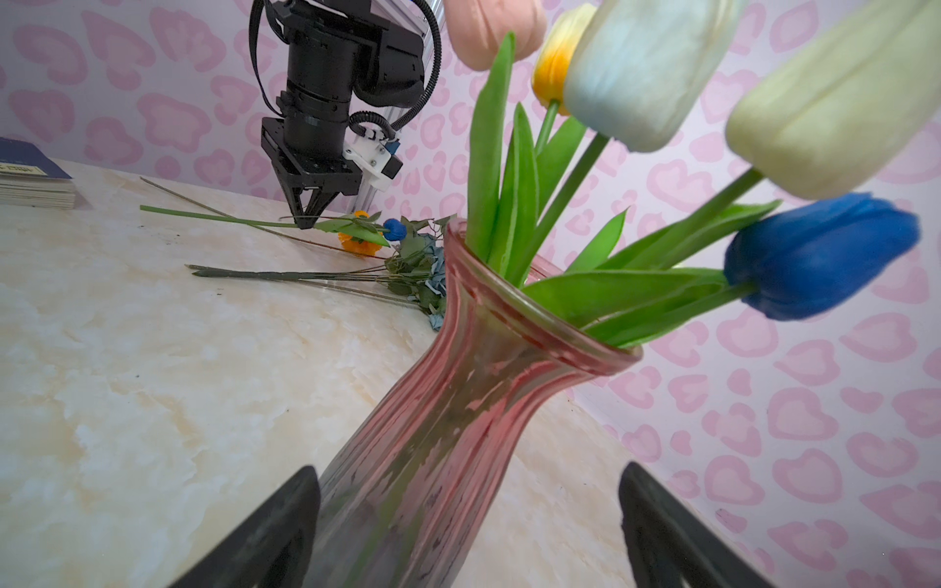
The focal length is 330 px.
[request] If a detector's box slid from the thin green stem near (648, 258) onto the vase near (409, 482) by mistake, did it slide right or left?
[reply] left
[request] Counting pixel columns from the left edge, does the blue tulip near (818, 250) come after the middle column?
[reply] yes
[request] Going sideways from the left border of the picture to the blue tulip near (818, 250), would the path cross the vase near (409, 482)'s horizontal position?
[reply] yes
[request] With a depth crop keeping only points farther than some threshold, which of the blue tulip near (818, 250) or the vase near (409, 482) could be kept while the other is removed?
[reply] the vase
